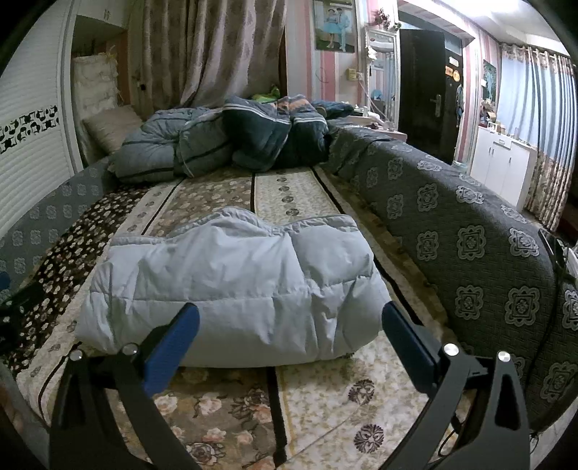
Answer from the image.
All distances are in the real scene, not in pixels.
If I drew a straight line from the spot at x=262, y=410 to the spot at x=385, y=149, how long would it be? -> 80.3 cm
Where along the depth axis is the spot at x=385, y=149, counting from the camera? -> 68.5 cm
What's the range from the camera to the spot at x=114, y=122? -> 129.5 cm
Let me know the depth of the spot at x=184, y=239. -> 34.6 cm
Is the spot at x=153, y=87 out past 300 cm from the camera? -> no
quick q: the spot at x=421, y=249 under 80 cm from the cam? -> yes
